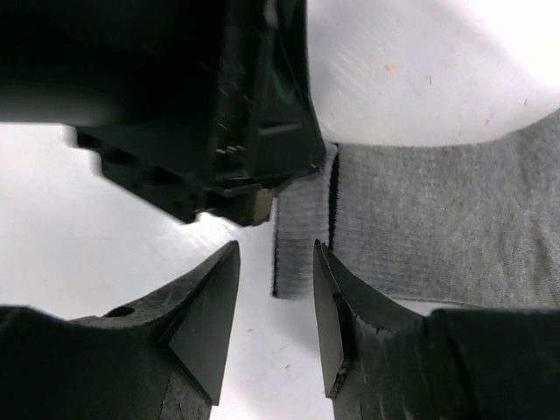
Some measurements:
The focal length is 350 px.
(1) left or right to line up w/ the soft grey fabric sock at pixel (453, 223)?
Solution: right
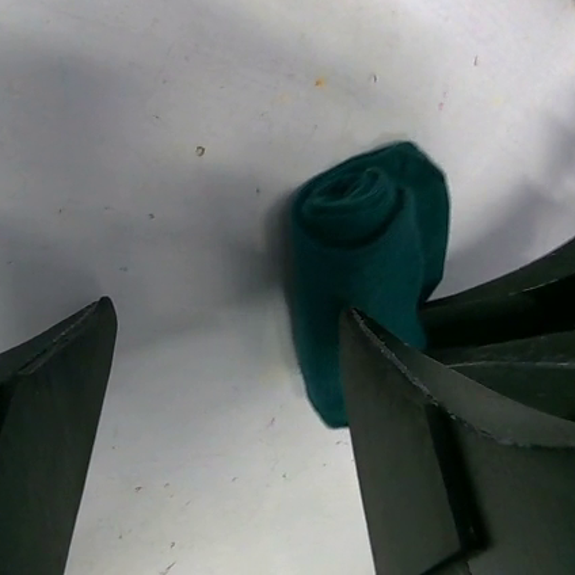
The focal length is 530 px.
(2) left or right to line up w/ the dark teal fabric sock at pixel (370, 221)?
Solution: right
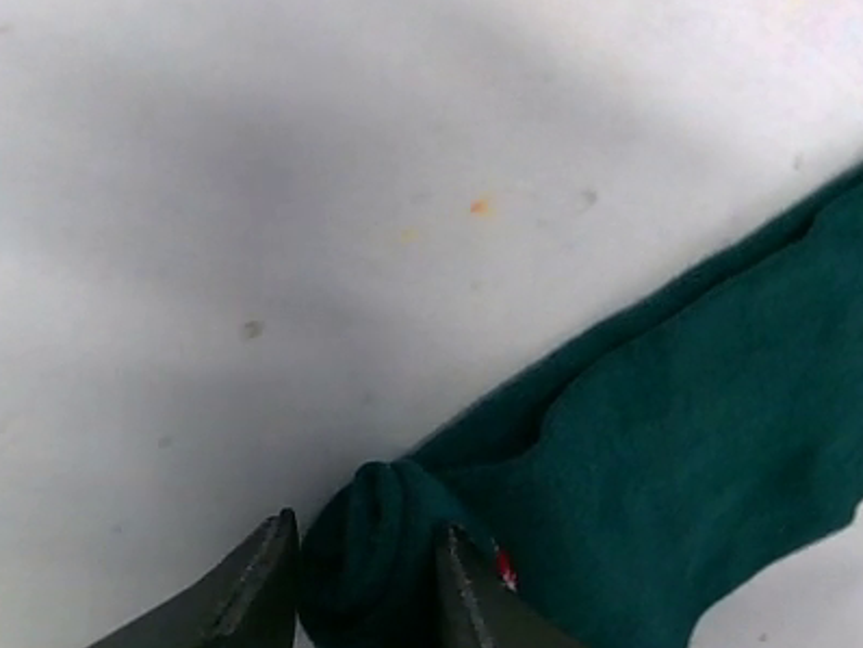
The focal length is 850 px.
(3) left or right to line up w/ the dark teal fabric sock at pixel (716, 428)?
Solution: right
